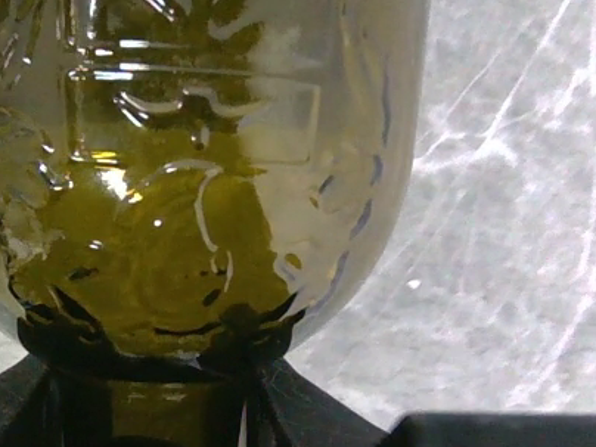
Check whether the surface at (x=295, y=213) lies at a greater depth than the surface at (x=478, y=99). Answer in JSON.
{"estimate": false}
Tell me how far into the scene the surface at (x=65, y=42) sits, measured from the camera. [metres] Answer in JSON.
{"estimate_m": 0.078}
How far is the surface at (x=102, y=317) from me, looking through this camera in metres? Answer in JSON.
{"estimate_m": 0.088}
